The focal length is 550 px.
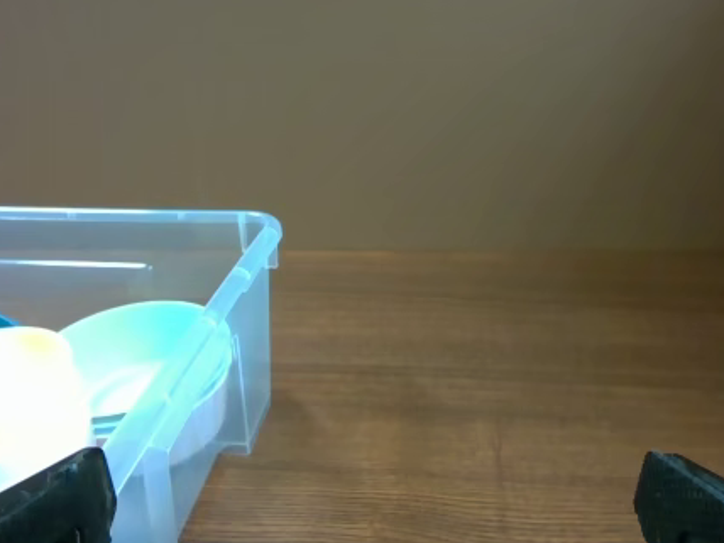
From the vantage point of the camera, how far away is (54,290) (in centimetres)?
40.9

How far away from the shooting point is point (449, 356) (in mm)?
449

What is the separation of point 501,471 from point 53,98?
564mm

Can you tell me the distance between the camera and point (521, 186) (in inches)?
23.48

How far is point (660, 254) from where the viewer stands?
606mm

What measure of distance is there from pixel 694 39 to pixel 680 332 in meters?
0.288

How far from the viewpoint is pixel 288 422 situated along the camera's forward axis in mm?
385

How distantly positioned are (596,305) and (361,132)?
294 mm

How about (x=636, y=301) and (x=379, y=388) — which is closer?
(x=379, y=388)

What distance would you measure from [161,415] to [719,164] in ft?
2.015

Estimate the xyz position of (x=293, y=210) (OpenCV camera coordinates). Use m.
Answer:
(-0.076, -0.069, 0.625)

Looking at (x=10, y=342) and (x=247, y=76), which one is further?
(x=247, y=76)

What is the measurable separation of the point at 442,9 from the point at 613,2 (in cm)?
16.2

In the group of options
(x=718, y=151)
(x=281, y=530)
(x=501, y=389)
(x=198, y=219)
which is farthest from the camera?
(x=718, y=151)

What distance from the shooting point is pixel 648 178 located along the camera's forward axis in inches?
22.97

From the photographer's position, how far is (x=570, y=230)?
617 millimetres

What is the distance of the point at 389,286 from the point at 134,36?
35.2 cm

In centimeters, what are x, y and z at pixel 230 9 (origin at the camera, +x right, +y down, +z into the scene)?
(-12.4, -25.1, 53.1)

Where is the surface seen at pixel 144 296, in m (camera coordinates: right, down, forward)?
(-0.156, 0.018, 0.403)

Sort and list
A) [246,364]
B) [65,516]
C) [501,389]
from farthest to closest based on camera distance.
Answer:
1. [501,389]
2. [246,364]
3. [65,516]

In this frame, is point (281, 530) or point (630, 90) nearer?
point (281, 530)

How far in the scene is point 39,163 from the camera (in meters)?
0.618

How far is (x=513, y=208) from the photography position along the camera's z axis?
61.0 cm
